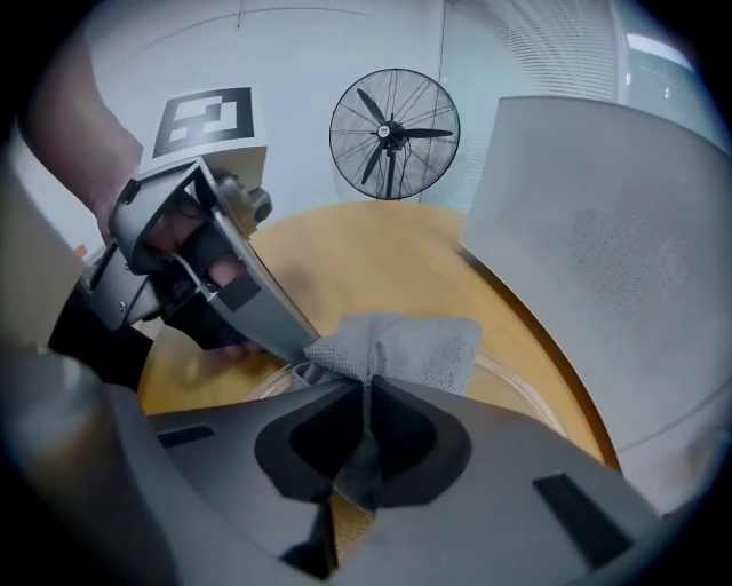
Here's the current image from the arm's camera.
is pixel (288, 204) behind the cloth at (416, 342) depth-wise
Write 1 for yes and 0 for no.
1
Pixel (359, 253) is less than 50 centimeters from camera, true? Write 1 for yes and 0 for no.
1
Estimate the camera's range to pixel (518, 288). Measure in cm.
17.4 centimeters from the camera.
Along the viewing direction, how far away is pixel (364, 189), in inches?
40.4 inches or so.
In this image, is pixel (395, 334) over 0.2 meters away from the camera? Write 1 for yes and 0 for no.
0
